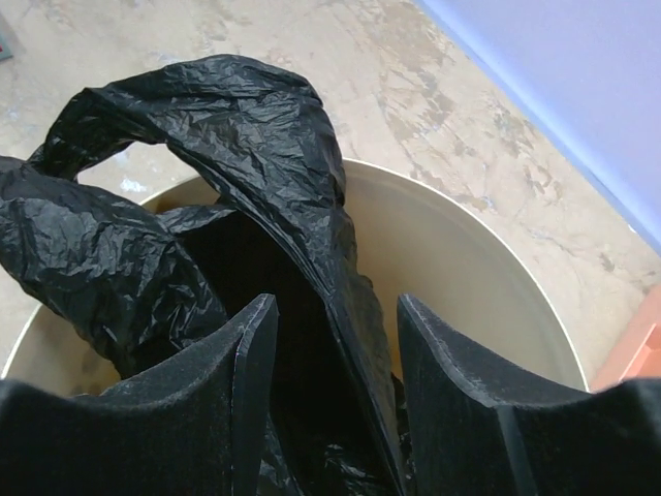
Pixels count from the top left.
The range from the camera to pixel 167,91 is 17.7 centimetres.
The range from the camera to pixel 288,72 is 17.7 centimetres.
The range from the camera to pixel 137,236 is 14.2 centimetres.
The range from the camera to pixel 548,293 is 48.9 centimetres.
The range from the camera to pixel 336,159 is 17.7 centimetres.
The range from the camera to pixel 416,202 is 22.1 centimetres.
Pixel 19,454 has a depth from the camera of 3.5 centimetres.
